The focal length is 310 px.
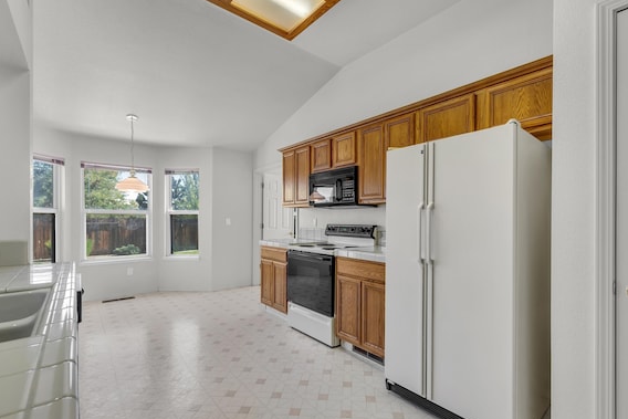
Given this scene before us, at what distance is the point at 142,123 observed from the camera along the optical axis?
4317 millimetres

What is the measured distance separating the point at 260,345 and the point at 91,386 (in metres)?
1.33

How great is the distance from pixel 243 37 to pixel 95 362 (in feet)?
10.6

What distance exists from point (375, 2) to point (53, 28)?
269cm

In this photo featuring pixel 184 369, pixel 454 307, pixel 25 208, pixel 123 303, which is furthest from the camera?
pixel 123 303

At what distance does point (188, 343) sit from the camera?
3090 mm

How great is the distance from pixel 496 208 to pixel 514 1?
1658 millimetres

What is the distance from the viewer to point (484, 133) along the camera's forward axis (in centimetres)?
168

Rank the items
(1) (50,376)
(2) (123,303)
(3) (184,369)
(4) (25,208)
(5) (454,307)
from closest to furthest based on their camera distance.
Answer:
(1) (50,376) → (5) (454,307) → (4) (25,208) → (3) (184,369) → (2) (123,303)

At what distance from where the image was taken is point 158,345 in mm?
3051

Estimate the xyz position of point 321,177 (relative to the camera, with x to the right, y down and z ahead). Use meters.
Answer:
(0.09, -0.37, 3.63)

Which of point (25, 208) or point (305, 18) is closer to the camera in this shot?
point (25, 208)

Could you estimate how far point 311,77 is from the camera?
381 cm

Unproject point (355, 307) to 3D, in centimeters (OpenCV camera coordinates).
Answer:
(38, 88, 269)

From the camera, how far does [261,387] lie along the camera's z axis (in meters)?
2.25

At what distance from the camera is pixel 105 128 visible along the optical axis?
177 inches

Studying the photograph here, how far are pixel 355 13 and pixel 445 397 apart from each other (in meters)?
3.06

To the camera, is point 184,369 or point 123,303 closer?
point 184,369

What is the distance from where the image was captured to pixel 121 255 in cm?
512

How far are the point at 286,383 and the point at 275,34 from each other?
10.2ft

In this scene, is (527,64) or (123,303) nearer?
(527,64)

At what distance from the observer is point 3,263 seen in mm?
2002

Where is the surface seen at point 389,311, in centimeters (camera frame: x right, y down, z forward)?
(55, 73, 216)
